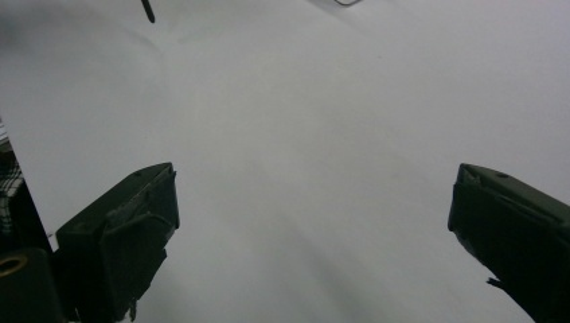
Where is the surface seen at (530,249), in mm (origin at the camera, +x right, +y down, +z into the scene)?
(55, 20, 65)

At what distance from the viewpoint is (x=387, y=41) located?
269 millimetres

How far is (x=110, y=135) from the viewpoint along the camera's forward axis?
0.704ft

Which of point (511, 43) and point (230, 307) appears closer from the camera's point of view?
point (230, 307)

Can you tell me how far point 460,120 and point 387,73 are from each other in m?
0.069

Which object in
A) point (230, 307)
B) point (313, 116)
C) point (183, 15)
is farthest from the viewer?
point (183, 15)

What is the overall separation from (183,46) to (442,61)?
232mm

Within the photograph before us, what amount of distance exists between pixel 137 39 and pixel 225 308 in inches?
9.80

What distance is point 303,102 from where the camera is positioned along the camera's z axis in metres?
0.230

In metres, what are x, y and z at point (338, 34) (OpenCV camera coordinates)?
(0.051, -0.119, 0.275)

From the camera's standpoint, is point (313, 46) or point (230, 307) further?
point (313, 46)

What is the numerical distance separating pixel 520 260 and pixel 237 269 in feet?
0.440

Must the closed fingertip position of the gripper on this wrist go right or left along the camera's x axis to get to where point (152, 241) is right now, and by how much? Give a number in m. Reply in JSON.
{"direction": "left", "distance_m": 0.043}

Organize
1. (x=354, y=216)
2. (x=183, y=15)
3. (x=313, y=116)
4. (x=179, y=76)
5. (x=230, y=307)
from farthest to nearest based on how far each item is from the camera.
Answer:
1. (x=183, y=15)
2. (x=179, y=76)
3. (x=313, y=116)
4. (x=354, y=216)
5. (x=230, y=307)

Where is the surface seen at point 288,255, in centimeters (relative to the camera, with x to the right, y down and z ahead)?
(0.2, 5.5, 17.0)

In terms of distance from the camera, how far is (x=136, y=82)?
242mm

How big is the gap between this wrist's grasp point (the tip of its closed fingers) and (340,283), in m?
0.082

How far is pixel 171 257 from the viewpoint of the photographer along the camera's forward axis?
0.557ft

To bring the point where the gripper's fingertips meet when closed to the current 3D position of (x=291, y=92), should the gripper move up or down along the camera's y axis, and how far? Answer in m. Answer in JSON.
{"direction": "up", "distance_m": 0.062}

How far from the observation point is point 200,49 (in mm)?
264

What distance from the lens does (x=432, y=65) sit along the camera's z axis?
252 mm

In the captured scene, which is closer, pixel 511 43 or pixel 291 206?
pixel 291 206

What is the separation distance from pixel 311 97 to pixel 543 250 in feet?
0.615

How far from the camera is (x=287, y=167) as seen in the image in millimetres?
200

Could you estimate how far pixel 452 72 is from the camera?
0.809 ft

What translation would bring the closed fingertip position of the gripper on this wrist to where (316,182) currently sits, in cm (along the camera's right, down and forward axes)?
(1.2, 0.7, 8.1)

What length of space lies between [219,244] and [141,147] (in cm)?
9.4
